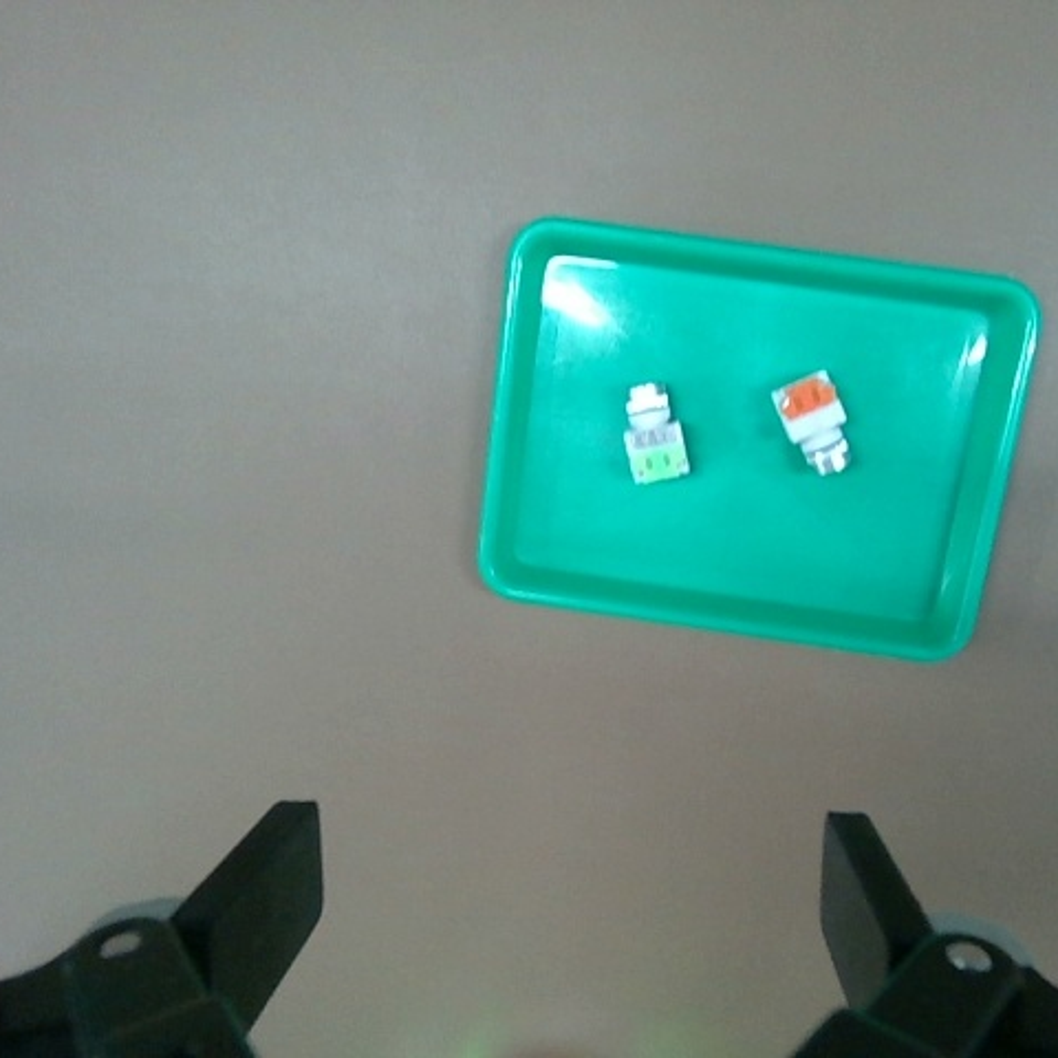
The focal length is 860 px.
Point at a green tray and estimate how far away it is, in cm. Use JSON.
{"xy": [867, 556], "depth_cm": 59.1}
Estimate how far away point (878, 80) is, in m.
0.530
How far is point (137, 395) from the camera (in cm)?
59.9
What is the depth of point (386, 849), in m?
0.660
